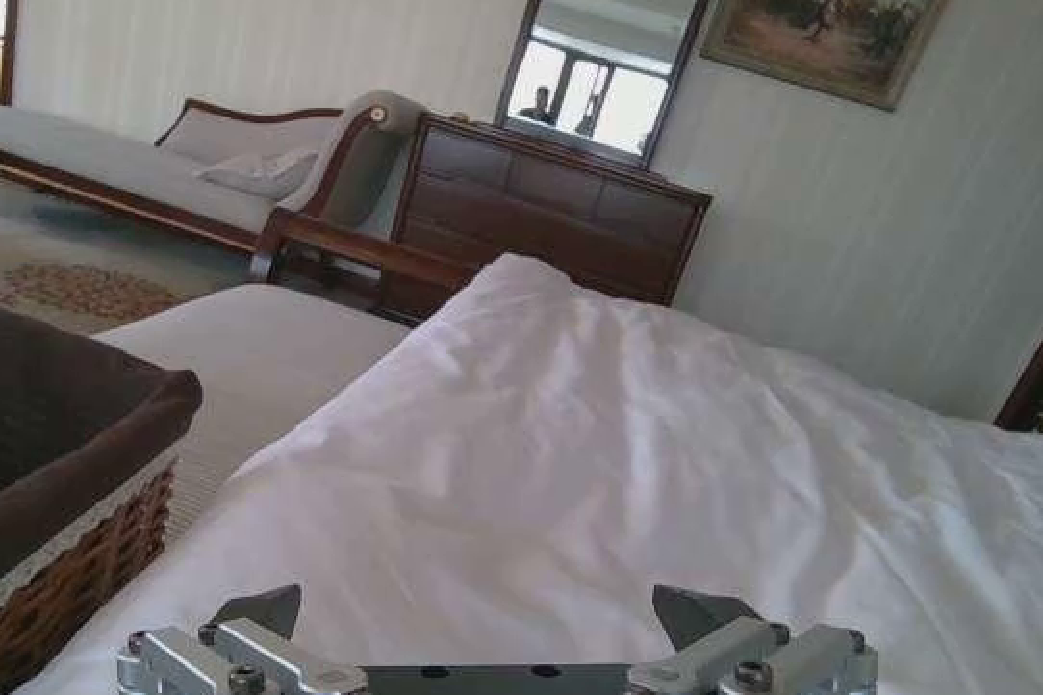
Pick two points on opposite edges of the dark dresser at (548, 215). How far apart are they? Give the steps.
Real span ≈ 112.9 cm
Edge pixels: (406, 175), (688, 255)
Apparent span = √((688 - 406)² + (255 - 175)²) = 293 px
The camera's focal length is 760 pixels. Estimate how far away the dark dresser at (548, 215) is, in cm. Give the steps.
Distance = focal length · real span / apparent span = 760 · 112.9 / 293 = 292.8 cm
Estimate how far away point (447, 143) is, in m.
2.92
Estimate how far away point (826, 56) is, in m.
2.98
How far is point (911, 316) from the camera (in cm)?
321.7
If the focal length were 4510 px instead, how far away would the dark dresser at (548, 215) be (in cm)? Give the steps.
Distance = focal length · real span / apparent span = 4510 · 112.9 / 293 = 1737.8 cm
